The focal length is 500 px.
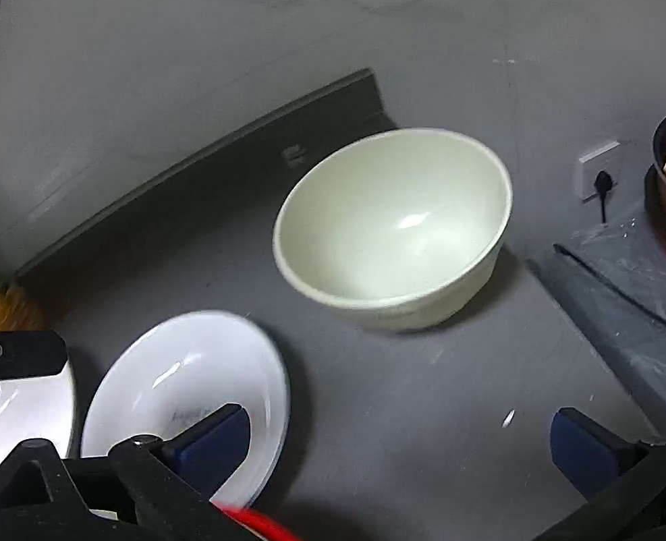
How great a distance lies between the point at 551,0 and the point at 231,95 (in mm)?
377

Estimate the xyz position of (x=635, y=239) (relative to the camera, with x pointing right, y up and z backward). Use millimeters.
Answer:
(395, 45, -573)

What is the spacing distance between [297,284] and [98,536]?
0.766ft

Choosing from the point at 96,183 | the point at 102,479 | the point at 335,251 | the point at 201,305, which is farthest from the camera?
the point at 96,183

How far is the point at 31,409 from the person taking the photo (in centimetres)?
40.0

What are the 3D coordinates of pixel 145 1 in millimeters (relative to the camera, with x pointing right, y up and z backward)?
(-171, 234, -372)

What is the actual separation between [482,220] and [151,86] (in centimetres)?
32.4

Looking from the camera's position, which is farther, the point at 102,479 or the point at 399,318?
the point at 399,318

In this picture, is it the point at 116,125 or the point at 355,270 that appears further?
the point at 116,125

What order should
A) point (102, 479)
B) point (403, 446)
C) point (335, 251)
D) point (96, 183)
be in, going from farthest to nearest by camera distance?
point (96, 183)
point (335, 251)
point (403, 446)
point (102, 479)

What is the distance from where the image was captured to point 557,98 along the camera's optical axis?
1.913ft

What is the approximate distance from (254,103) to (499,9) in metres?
0.285

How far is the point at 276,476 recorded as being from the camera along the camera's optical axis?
29.5 centimetres

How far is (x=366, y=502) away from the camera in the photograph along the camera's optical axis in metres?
0.265

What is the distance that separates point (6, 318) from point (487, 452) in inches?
18.09

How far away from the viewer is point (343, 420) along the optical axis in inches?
11.98

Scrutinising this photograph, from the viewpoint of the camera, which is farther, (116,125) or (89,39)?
(116,125)

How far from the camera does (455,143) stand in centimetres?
32.2

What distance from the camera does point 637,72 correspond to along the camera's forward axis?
0.590m

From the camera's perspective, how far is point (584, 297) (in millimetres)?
552

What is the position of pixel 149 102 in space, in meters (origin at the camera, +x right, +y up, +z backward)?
(-0.178, 0.159, -0.436)

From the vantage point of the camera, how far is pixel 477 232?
32.3 cm

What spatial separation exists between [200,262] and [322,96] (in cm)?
19.9
